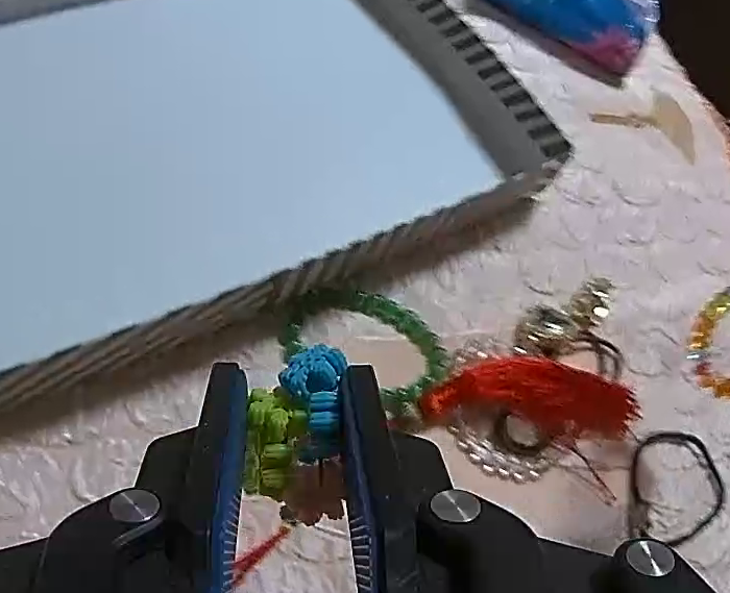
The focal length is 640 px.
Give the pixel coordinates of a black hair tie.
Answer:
(678,482)

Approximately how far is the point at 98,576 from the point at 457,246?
0.266m

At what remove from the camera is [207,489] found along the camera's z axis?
0.282 feet

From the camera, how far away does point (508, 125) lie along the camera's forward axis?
1.133ft

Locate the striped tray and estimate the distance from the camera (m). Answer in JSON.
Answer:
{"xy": [433, 221], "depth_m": 0.279}

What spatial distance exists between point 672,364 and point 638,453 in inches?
2.42

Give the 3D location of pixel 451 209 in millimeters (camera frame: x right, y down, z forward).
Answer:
(38, -38, 280)

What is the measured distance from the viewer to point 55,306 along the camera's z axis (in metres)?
0.237

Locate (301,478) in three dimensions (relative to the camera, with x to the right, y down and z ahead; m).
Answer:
(-0.011, 0.035, 0.119)

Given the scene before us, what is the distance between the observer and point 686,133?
1.429 ft

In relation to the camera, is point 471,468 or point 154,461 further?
point 471,468

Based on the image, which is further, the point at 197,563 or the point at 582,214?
the point at 582,214

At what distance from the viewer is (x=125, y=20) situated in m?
0.320

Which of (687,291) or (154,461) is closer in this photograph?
(154,461)

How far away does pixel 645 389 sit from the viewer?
309mm

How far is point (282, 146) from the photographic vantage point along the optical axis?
0.309 metres

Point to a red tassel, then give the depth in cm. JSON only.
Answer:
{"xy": [537, 393], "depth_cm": 27.0}

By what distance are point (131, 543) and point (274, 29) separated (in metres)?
0.336

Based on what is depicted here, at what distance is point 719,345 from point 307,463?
311 mm

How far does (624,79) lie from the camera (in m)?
0.446
